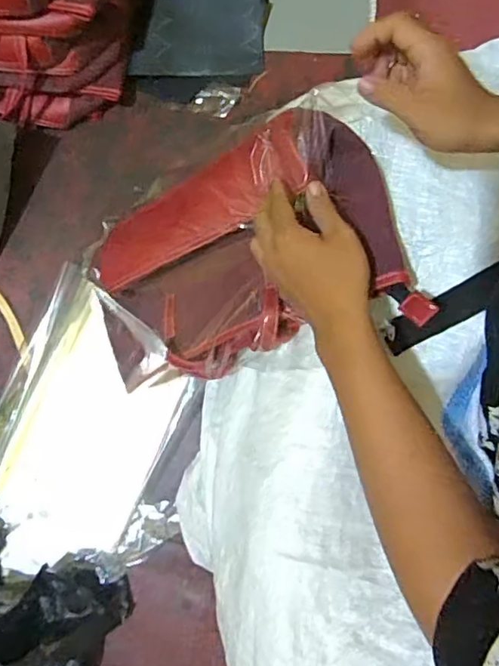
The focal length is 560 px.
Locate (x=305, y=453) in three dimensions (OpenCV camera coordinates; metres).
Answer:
(0.050, 0.102, 0.511)

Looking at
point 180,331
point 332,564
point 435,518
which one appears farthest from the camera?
point 180,331

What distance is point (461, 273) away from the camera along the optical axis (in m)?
0.516

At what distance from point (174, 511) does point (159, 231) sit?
1.123 feet

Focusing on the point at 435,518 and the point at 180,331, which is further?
the point at 180,331

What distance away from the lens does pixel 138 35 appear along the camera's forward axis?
2.401 feet

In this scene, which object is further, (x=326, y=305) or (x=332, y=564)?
(x=332, y=564)

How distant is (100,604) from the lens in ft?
2.281

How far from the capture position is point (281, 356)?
0.535m

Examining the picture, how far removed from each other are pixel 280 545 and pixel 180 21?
2.215ft

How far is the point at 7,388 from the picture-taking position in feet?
2.415

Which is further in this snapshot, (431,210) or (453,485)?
(431,210)

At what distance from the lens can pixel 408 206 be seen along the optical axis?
518 millimetres

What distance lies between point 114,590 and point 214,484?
7.51 inches

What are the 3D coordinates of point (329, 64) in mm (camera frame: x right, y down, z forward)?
(116, -388, 755)

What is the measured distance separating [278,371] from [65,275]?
1.155 ft

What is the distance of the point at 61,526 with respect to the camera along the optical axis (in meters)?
0.711

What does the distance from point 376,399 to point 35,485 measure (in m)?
0.487

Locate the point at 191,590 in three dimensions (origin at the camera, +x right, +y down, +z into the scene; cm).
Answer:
(-6.7, 29.8, 72.1)

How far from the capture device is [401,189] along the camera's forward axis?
0.518 m

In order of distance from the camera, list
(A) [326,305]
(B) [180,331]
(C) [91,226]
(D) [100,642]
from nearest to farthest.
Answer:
(A) [326,305] < (B) [180,331] < (D) [100,642] < (C) [91,226]

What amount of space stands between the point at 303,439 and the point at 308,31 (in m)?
0.581

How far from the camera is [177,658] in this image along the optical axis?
27.55 inches
